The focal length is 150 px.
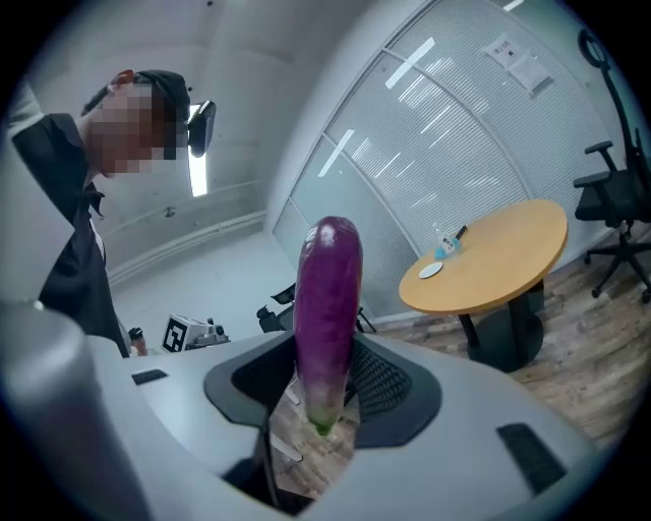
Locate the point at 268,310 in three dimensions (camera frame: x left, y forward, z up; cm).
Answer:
(101.8, 255.1, -90.9)

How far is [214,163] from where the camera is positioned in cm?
206.2

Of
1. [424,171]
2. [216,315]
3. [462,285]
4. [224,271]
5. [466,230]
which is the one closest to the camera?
[462,285]

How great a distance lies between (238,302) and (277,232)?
156.2 centimetres

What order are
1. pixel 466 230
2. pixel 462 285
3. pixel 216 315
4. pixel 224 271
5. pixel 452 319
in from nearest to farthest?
pixel 462 285 → pixel 466 230 → pixel 452 319 → pixel 216 315 → pixel 224 271

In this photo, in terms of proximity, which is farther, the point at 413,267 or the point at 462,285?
the point at 413,267

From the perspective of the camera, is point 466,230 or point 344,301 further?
point 466,230

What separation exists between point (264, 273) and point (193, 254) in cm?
150.3

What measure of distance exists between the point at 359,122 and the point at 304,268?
1789 millimetres

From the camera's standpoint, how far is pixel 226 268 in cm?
265.8

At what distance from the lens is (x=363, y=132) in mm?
1232

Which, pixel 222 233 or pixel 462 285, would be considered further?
pixel 222 233

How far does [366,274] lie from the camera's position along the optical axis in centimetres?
198.8

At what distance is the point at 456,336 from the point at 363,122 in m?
2.15

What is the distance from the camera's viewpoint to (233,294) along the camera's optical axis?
2.55 meters

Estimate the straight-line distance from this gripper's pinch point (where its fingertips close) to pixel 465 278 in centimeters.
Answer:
71.3

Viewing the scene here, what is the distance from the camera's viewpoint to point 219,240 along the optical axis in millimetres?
2772

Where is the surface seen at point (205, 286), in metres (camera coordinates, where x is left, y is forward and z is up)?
(2.207, 2.399, -0.497)

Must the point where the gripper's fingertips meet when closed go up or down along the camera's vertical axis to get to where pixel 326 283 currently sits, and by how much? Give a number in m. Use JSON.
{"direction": "up", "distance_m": 0.039}

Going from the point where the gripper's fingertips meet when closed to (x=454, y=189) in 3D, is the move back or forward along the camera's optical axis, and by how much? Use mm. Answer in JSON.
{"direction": "forward", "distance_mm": 862}

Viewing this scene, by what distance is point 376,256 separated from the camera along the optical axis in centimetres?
177.7

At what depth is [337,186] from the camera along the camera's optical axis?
172.3 cm

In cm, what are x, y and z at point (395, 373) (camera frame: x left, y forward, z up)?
(-3.4, 6.1, -5.6)

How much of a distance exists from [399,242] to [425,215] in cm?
39.6

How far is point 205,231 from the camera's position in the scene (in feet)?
7.32

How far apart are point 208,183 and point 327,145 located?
2379 mm

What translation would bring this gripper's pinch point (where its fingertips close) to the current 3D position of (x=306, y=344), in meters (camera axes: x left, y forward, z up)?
(0.005, -0.017, -0.001)
